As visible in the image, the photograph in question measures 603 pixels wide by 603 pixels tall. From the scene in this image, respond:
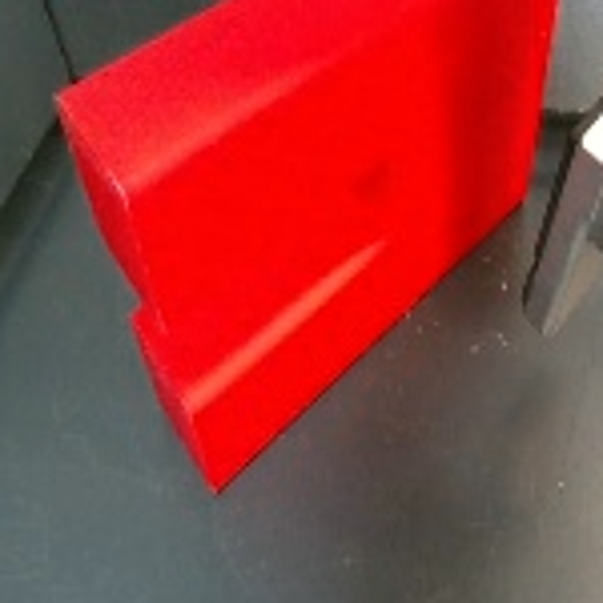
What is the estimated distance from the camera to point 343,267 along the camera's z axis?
128 mm

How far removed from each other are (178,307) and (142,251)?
0.012 metres

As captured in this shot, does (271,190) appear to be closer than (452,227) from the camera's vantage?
Yes

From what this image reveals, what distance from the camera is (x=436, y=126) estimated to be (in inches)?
4.91

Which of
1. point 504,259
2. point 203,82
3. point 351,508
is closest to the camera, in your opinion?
point 203,82

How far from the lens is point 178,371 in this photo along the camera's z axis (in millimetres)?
114

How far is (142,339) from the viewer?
0.409 feet

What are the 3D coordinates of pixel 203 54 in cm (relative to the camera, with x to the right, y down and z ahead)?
(-1.5, -2.9, 10.0)

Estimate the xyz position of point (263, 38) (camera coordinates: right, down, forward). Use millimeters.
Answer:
(-6, -32, 102)

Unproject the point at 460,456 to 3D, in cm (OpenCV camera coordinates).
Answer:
(3.4, 2.4, 13.1)

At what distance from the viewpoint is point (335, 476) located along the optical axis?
0.132m

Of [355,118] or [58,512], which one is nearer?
[355,118]

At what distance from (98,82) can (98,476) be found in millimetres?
67

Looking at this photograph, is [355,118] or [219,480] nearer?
[355,118]

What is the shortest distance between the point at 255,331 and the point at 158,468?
3.6 cm

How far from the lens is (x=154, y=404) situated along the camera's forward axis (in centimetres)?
14.6

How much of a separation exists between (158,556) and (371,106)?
0.077 m

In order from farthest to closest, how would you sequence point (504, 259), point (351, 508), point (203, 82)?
point (504, 259), point (351, 508), point (203, 82)

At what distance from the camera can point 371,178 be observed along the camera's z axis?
120 mm

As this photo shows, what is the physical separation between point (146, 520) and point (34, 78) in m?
0.109

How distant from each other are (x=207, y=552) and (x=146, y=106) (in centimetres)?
6.7

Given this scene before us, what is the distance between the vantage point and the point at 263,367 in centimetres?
12.3

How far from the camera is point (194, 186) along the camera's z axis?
93mm
